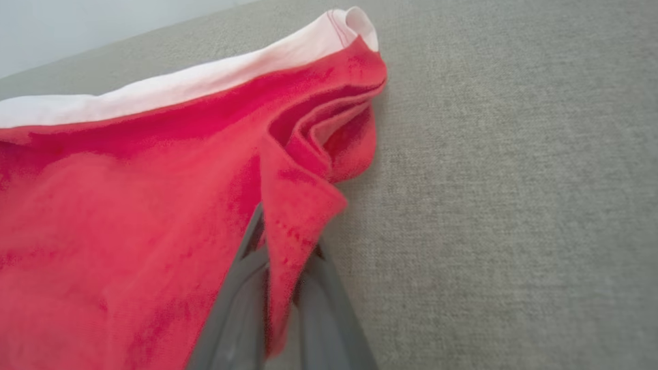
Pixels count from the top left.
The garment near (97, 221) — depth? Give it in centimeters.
13 cm or so.
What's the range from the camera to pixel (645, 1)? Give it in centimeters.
That's 16 cm.
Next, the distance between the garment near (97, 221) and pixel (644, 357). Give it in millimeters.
approx 188 mm
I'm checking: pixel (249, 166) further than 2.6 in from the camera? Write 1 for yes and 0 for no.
1
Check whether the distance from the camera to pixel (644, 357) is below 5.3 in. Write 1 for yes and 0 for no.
1
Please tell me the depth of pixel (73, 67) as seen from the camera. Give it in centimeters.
Its depth is about 25 cm.
